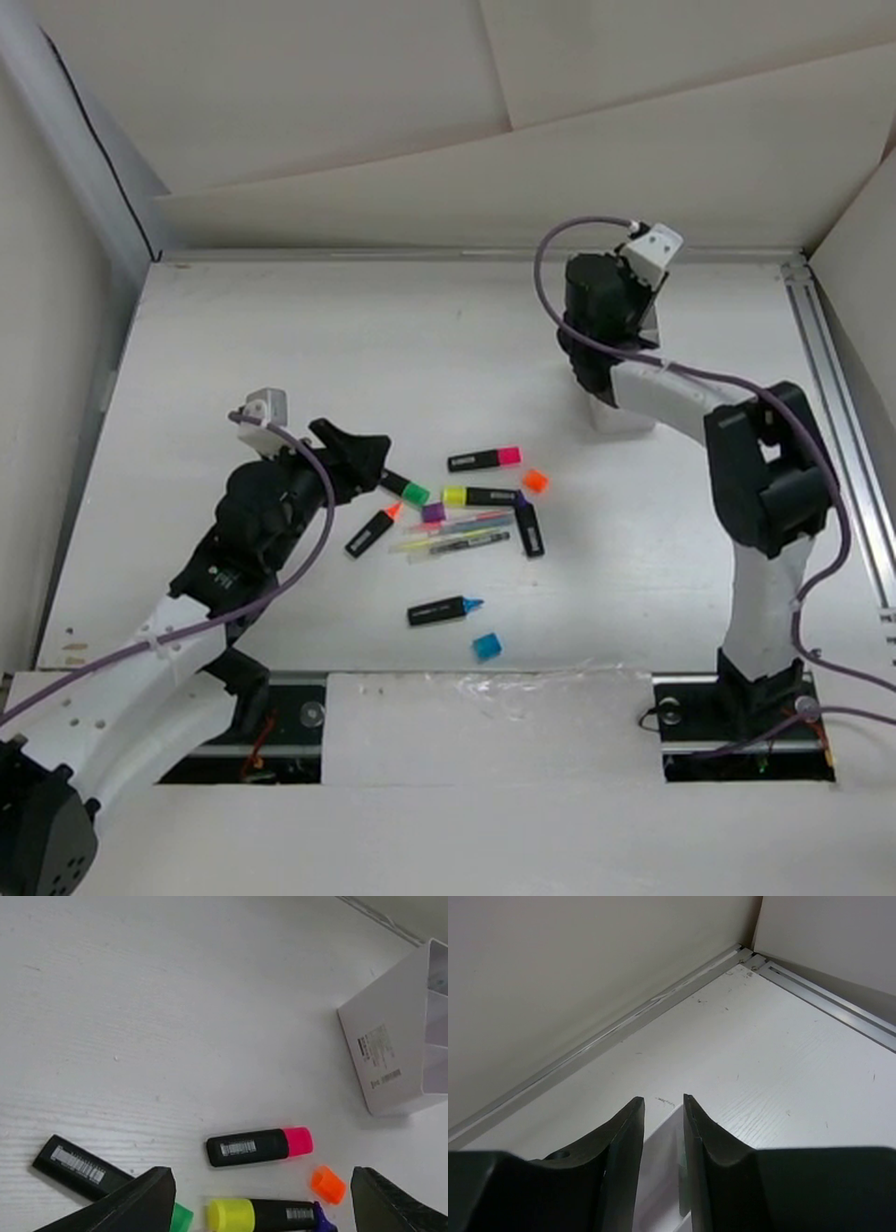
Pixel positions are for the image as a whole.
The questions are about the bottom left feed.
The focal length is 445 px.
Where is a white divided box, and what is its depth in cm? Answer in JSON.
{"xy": [412, 1030], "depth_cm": 45.7}
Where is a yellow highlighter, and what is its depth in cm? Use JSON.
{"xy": [265, 1215], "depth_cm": 34.5}
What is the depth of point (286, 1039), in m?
0.458
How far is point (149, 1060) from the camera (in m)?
0.342
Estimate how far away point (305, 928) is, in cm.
55.8
